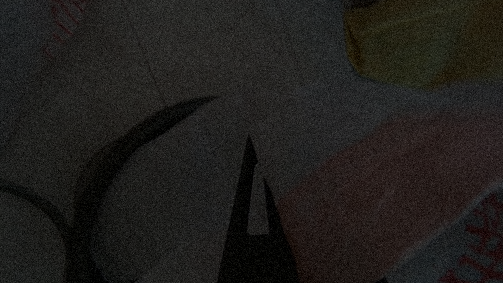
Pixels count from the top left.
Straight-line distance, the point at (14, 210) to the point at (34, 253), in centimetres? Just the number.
6.5
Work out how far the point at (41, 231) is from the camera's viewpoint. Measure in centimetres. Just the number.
45.3
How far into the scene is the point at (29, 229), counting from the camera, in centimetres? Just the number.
44.5
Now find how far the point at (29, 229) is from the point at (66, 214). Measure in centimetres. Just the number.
4.7
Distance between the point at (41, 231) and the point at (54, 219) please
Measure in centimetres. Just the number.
2.2
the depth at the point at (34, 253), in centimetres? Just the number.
44.8
